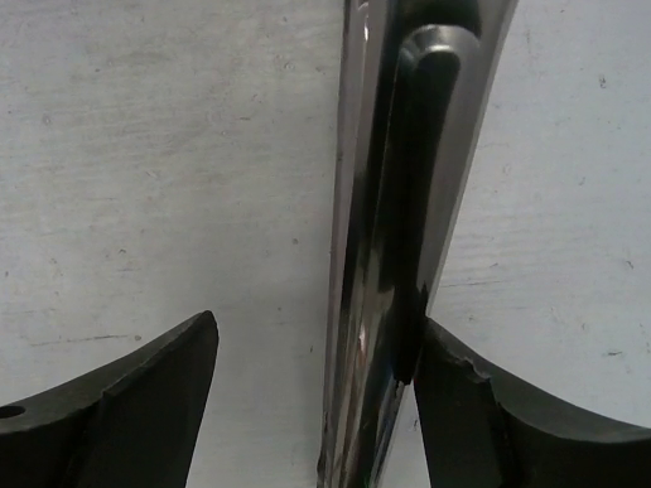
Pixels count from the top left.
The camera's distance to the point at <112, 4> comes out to 6.2 inches.
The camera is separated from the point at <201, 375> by 5.1 inches.
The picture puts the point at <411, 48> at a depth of 3.6 inches.
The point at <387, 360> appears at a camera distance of 5.5 inches.
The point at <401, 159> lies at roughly 4.1 inches from the camera.
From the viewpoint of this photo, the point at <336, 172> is 6.8 inches away.
